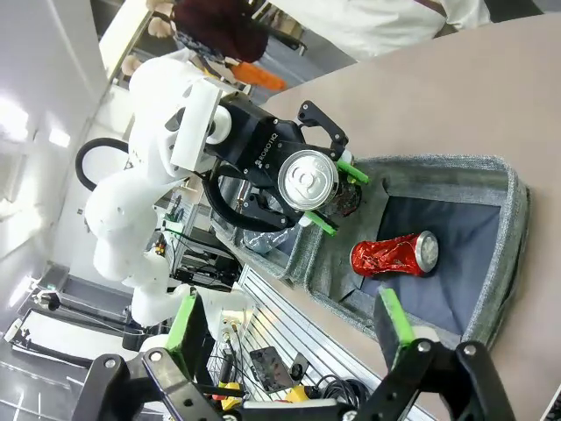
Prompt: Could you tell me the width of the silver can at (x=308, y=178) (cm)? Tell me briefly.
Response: Edge to edge, the silver can at (x=308, y=178) spans 6cm.

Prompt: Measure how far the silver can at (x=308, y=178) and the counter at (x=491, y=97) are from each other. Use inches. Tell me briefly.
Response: The real-world distance between the silver can at (x=308, y=178) and the counter at (x=491, y=97) is approximately 13in.

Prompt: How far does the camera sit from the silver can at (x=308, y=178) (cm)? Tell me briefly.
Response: In camera coordinates, the silver can at (x=308, y=178) has a depth of 29cm.

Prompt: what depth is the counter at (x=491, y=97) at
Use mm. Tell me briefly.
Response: In camera coordinates, the counter at (x=491, y=97) has a depth of 374mm.

